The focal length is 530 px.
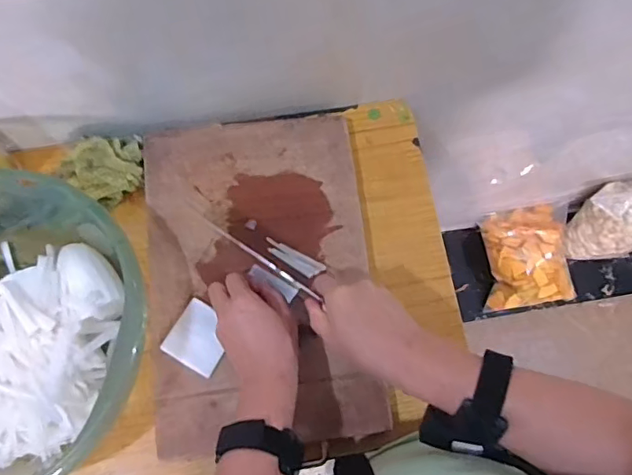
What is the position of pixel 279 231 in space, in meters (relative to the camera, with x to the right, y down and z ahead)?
(-0.041, -0.007, 0.595)

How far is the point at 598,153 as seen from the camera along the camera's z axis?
122.6 centimetres

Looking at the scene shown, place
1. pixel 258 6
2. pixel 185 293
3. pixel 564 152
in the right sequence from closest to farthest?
1. pixel 258 6
2. pixel 185 293
3. pixel 564 152

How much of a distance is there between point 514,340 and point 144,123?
1053 millimetres

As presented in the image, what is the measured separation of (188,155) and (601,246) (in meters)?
1.055

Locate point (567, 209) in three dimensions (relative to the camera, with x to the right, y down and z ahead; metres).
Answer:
(0.605, -0.067, 1.288)

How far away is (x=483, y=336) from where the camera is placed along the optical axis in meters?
1.329

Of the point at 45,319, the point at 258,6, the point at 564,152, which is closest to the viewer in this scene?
the point at 258,6

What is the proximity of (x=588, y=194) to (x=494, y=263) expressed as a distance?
26.1 cm

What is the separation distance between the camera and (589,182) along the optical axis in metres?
1.222

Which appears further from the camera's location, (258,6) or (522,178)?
(522,178)

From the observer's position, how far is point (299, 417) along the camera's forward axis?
548 millimetres

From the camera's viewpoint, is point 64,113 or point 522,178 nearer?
point 64,113

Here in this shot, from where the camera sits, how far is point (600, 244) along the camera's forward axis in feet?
4.138

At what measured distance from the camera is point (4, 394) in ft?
1.661

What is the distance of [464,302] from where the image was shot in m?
1.351

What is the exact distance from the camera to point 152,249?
58.7cm

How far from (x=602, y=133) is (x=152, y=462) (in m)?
1.141

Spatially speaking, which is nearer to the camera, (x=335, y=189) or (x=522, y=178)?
(x=335, y=189)

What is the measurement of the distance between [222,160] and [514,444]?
16.31 inches

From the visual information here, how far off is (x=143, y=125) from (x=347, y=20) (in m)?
0.272

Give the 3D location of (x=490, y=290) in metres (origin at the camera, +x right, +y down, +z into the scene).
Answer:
(0.432, 0.131, 1.318)

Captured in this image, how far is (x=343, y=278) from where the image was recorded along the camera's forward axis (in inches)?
23.05
